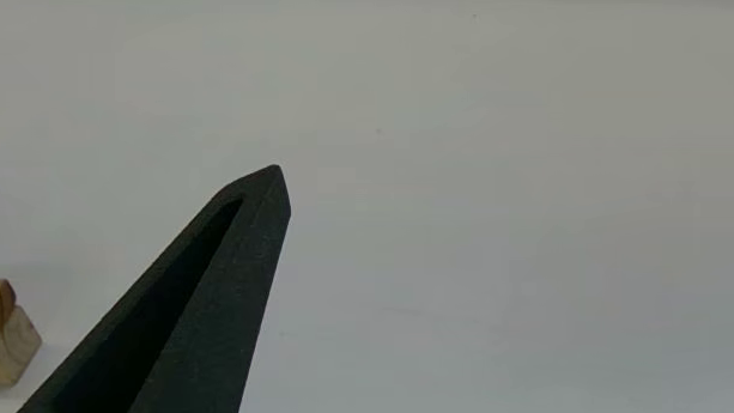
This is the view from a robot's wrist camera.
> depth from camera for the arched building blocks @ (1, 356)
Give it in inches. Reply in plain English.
About 15.8 inches from the camera.
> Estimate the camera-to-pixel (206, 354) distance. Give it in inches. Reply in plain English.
It's 3.8 inches away.
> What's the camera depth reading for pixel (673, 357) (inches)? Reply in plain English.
It's 14.3 inches away.
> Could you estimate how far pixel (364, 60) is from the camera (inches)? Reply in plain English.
24.7 inches or so.
